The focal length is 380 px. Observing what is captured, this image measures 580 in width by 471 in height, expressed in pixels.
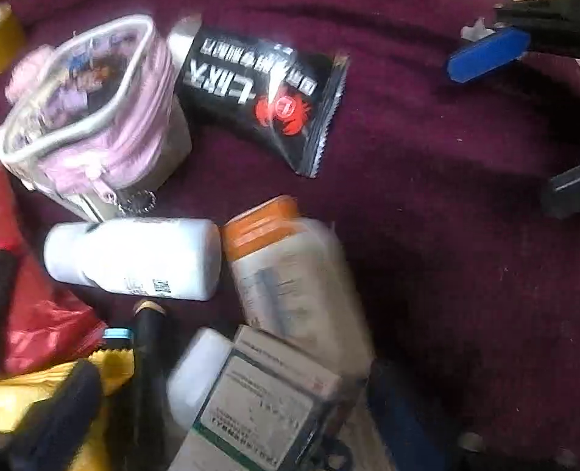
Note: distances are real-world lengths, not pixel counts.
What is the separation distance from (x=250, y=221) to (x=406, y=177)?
9.0cm

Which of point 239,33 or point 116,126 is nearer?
point 116,126

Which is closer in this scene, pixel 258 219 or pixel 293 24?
pixel 258 219

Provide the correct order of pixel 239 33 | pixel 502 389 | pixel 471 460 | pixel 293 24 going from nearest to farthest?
pixel 471 460 < pixel 502 389 < pixel 239 33 < pixel 293 24

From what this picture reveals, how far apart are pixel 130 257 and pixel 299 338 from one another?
7.2 centimetres

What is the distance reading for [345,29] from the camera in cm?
26.6

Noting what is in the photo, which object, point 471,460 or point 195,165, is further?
point 195,165

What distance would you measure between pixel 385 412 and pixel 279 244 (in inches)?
3.02

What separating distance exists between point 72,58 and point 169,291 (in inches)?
4.96

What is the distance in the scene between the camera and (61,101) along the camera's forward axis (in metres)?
0.128

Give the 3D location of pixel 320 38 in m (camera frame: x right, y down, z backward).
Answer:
(0.028, -0.152, -0.260)

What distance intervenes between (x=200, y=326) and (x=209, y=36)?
0.505ft

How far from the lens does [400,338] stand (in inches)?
5.99

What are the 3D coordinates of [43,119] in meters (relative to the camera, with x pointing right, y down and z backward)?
(-0.099, -0.051, -0.125)

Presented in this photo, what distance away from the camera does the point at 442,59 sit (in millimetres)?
247

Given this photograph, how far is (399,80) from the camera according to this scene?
0.234 meters

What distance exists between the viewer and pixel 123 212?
0.493ft

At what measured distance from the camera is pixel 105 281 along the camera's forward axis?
0.139 m

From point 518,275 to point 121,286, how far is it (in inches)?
7.35

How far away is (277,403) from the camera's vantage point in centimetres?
9.6

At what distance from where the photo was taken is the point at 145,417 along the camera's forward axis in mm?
105

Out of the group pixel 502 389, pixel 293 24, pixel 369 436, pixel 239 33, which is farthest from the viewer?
pixel 293 24

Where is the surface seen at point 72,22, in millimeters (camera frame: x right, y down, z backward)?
(-222, -240, -308)
